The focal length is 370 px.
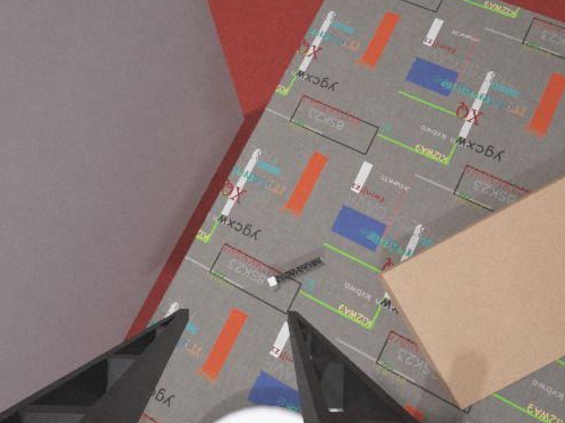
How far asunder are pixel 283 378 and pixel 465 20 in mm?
488

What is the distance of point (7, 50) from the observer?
425 millimetres

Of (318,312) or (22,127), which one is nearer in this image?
(318,312)

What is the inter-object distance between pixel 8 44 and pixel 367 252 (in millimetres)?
496

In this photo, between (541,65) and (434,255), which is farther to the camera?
(541,65)

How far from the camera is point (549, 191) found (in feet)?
1.34

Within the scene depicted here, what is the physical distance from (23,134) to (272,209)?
37.5 cm

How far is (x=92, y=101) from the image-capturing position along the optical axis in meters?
0.60

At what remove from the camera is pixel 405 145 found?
454 mm

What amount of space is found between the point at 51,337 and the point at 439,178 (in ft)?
2.83

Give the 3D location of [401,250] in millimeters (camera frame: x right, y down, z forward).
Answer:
(135, 45, 432)

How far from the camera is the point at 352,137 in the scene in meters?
0.46

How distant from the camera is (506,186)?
44.2cm

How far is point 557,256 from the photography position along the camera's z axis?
0.40 m

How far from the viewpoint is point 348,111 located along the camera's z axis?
1.523 feet

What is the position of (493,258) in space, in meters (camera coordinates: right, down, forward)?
(0.217, 0.049, 0.398)

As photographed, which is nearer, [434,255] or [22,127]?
[434,255]
